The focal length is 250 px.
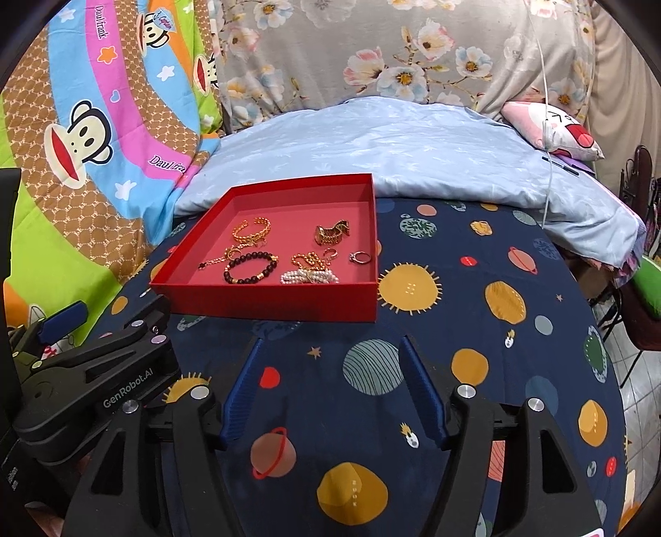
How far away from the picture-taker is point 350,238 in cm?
32.6

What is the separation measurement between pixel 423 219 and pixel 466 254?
91 mm

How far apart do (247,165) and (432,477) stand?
61.3 cm

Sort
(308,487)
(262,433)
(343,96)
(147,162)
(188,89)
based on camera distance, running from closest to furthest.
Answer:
(308,487) → (262,433) → (147,162) → (188,89) → (343,96)

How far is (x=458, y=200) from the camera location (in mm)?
383

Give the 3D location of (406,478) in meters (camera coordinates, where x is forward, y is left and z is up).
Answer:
(0.127, -0.050, -0.134)

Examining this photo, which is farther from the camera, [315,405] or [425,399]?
[315,405]

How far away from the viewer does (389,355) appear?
0.196 metres

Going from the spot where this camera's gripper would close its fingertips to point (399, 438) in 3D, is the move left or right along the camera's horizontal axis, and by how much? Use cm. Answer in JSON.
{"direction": "right", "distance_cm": 4.6}

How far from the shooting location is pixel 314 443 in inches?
6.15

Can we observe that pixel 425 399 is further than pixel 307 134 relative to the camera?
No

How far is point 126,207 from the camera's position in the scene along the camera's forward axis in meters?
0.394

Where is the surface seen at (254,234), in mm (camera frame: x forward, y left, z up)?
(346, 109, 61)

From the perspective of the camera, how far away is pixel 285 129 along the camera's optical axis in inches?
31.73

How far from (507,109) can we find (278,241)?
111.0 centimetres

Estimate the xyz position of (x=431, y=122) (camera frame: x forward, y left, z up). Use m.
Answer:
(0.748, -0.358, 0.564)

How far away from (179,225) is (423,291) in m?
0.465

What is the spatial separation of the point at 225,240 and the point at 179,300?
5.83 inches

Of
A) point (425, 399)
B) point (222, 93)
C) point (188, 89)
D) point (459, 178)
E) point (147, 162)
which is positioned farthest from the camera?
point (222, 93)

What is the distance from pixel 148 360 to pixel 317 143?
2.069 ft

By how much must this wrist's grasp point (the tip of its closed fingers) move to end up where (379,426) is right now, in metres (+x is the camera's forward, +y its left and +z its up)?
(0.031, -0.033, -0.070)

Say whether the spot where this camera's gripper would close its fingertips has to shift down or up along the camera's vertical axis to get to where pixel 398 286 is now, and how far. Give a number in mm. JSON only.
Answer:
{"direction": "up", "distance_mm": 29}

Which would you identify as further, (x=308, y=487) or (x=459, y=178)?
(x=459, y=178)

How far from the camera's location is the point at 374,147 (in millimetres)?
520

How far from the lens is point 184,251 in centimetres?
29.1

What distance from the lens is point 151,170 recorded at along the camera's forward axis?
1.535ft

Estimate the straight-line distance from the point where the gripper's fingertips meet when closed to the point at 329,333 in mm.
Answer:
94
